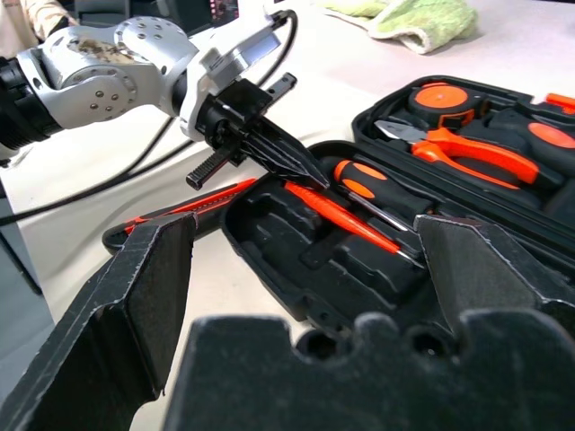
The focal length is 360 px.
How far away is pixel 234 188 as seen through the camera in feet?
0.981

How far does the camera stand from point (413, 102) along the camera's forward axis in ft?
1.075

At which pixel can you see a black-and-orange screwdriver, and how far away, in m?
(373, 194), 0.260 m

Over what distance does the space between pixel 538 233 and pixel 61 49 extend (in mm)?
321

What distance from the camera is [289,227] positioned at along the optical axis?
0.261 meters

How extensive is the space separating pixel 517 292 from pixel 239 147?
226 millimetres

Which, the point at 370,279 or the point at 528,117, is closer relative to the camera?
the point at 370,279

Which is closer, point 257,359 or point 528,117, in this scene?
point 257,359

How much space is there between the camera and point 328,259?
0.234 m

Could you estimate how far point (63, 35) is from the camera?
0.766ft

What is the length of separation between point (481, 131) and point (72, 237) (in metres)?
0.361

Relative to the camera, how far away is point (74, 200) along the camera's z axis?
339 millimetres

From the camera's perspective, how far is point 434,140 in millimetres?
287

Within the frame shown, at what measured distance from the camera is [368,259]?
0.731 ft

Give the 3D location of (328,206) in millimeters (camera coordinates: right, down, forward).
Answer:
(31, -3, 257)

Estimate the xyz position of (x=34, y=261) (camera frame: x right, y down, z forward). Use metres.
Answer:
(-0.211, 0.043, 0.295)

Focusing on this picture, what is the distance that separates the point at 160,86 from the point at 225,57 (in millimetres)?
70

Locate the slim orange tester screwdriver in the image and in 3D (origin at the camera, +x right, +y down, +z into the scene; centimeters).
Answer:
(337, 216), at (3.7, 0.4, 25.1)
